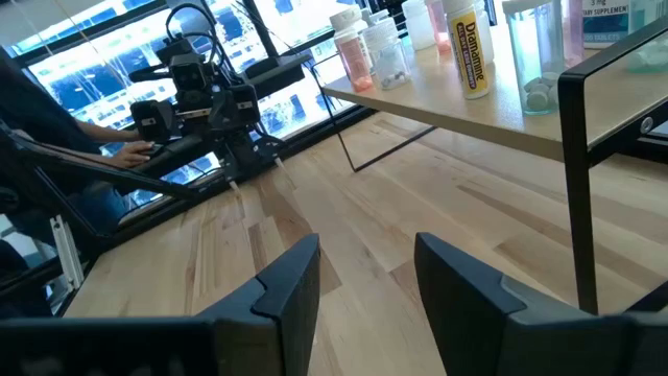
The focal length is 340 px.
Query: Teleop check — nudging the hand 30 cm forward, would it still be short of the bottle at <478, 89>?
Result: No.
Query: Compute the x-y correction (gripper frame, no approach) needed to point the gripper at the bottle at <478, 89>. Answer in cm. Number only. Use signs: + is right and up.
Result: (8.5, 3.8)
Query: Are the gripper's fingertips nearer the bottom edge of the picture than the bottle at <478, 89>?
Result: Yes.
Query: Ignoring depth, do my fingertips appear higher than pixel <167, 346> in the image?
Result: Yes.
